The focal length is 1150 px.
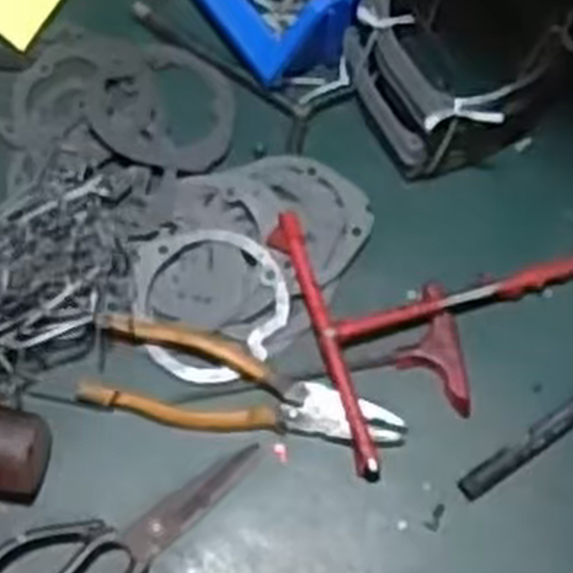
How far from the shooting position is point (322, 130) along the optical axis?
810mm

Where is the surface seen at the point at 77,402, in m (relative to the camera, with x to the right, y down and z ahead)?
(-0.133, 0.074, 0.725)

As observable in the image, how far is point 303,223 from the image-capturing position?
0.76 m

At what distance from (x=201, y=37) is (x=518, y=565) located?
0.42m

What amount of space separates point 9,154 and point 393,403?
1.039 feet

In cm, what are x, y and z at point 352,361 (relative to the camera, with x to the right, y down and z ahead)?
(4.1, 4.7, 72.9)

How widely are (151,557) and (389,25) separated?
0.36 m

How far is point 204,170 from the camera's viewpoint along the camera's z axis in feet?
2.58

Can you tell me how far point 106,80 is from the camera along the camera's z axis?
809 millimetres

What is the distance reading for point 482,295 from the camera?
738 mm

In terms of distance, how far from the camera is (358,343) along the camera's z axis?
2.404 ft

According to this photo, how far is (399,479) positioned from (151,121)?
0.972 feet

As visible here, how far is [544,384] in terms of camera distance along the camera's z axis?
735 millimetres

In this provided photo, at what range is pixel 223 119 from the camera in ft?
2.64

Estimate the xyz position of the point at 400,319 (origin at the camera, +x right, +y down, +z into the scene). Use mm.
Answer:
(71, 21, 734)

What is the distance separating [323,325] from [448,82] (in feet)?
0.69

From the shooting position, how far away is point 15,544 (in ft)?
2.24

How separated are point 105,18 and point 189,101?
0.310 ft
